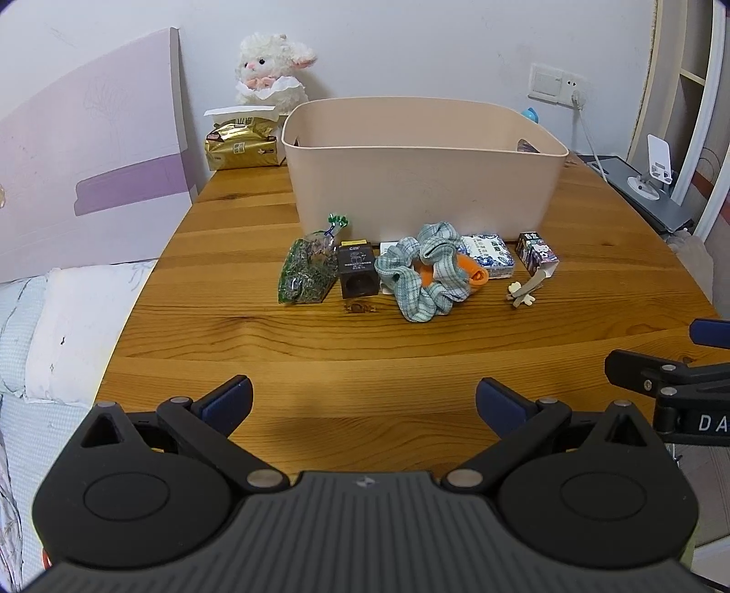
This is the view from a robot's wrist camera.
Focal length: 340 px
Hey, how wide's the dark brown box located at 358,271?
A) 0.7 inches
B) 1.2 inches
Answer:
B
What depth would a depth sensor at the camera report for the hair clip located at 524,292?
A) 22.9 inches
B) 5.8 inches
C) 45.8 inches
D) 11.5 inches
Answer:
D
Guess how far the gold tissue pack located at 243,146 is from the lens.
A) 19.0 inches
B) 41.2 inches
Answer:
A
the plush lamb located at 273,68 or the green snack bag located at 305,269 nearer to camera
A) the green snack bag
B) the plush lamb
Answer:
A
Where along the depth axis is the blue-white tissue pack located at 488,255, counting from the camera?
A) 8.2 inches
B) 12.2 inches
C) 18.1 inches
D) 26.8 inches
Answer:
B
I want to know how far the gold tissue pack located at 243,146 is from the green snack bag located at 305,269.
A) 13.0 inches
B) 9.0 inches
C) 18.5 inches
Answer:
A
